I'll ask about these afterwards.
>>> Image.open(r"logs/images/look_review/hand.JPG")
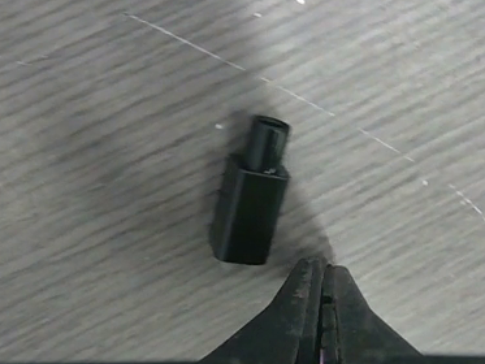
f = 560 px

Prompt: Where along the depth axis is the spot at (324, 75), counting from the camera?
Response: 12.9 centimeters

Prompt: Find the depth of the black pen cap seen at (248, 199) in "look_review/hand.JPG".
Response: 12.8 centimeters

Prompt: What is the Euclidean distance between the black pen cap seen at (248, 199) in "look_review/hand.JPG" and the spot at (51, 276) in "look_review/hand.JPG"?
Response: 5.0 centimeters

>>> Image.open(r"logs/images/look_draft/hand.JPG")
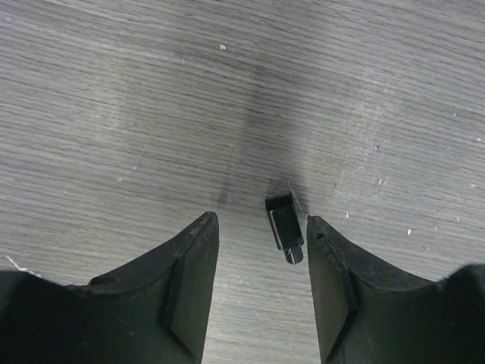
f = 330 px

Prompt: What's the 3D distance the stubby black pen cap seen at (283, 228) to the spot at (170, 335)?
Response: 8.2 centimeters

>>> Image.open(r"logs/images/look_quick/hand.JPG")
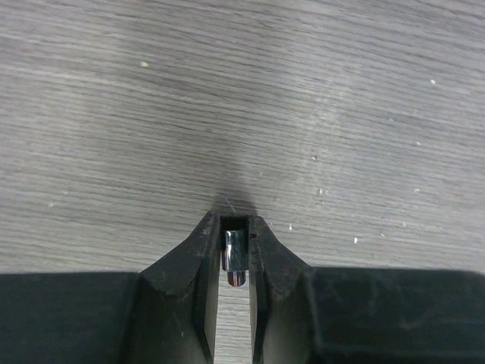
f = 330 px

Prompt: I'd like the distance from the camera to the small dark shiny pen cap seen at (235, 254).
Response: 14.6 centimeters

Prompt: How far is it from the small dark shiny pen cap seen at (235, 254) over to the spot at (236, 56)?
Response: 8.2 centimeters

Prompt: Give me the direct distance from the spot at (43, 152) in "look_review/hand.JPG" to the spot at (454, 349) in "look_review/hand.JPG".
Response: 13.3 centimeters

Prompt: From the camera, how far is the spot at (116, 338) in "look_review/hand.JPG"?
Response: 14.7 centimeters

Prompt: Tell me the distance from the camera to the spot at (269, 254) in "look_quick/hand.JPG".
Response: 9.5 centimeters

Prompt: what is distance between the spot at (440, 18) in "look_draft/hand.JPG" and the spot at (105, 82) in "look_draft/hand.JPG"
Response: 13.3 centimeters

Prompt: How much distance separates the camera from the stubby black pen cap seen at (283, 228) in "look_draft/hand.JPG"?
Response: 15.2 centimeters

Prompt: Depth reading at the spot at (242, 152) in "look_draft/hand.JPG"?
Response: 14.5 centimeters

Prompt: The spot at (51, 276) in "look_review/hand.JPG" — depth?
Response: 13.7 centimeters

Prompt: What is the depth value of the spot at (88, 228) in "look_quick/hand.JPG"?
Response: 14.7 centimeters

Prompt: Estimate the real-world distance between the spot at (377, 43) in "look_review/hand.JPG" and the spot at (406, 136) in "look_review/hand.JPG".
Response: 2.5 centimeters

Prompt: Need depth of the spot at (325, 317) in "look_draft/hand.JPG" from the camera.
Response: 10.1 centimeters

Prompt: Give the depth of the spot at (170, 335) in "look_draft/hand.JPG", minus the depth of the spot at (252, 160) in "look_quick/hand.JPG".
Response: -6.0 centimeters

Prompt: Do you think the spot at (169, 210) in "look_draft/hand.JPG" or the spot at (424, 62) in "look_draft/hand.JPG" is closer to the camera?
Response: the spot at (424, 62) in "look_draft/hand.JPG"

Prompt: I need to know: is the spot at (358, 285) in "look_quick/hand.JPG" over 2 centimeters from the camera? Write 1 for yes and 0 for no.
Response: 1

